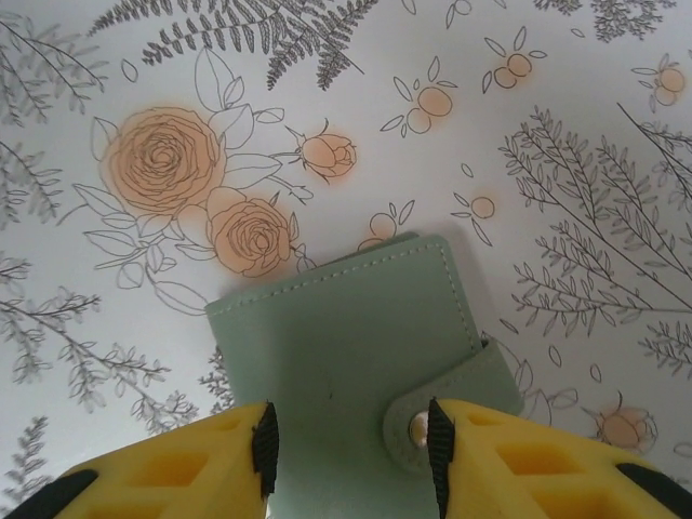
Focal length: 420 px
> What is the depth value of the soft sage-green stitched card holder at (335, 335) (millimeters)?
122mm
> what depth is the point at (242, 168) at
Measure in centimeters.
14.8cm
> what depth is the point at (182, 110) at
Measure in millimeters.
149mm
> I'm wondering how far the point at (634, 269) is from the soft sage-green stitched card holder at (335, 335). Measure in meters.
0.113m
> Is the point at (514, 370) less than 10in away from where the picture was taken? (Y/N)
Y
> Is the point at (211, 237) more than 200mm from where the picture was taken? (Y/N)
N
